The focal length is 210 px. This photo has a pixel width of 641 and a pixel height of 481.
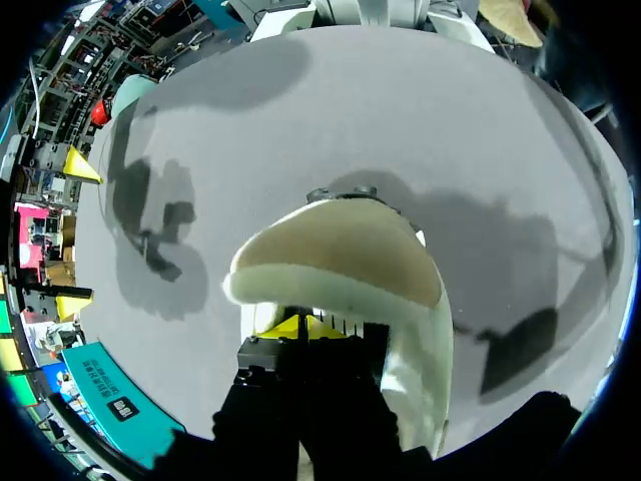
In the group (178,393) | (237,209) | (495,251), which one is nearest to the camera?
(495,251)

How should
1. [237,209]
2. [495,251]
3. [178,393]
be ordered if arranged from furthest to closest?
[178,393], [237,209], [495,251]

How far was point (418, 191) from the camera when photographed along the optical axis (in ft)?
0.46

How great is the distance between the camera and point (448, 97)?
0.13 metres

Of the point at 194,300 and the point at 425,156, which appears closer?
the point at 425,156

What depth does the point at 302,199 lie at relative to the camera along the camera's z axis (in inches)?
6.41

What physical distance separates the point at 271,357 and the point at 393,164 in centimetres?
14.8

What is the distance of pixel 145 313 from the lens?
8.44 inches

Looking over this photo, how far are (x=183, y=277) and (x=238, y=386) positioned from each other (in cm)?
17.8

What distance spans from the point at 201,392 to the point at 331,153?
0.994 ft

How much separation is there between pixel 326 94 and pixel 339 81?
2.1 cm

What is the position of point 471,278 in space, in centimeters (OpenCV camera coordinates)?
(12.1, 2.9, 12.7)

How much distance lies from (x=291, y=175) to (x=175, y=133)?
0.624 ft

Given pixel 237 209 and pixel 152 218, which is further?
pixel 152 218

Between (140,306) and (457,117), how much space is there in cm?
43.4

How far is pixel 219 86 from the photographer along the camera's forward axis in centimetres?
19.6

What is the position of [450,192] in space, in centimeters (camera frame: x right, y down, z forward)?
(10.4, -3.6, 13.4)

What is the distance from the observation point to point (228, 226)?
0.18 metres

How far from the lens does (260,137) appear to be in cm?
17.6

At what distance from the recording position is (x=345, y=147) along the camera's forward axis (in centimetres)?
15.6

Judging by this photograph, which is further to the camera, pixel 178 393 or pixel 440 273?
pixel 178 393

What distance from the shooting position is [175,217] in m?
0.20

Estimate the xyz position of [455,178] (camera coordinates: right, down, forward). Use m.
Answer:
(0.110, -0.047, 0.133)
